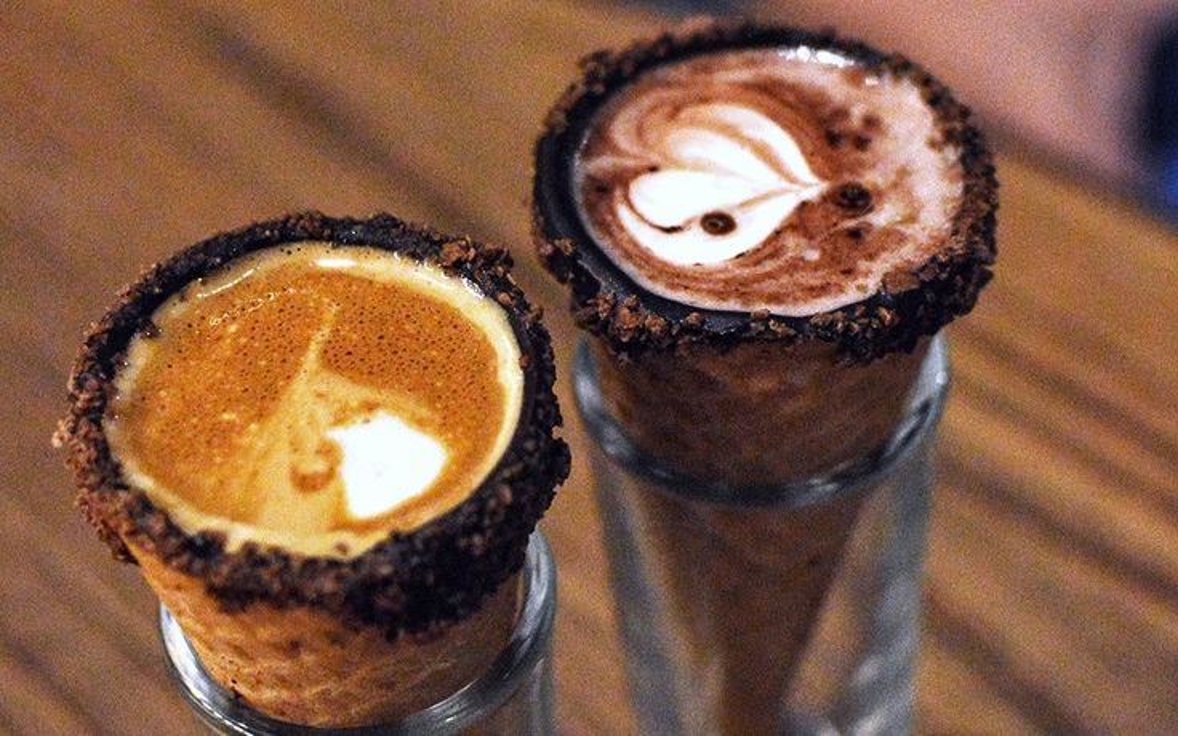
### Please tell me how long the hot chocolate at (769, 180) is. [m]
Roughly 0.050 metres.

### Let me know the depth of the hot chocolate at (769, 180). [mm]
Roughly 328 millimetres.

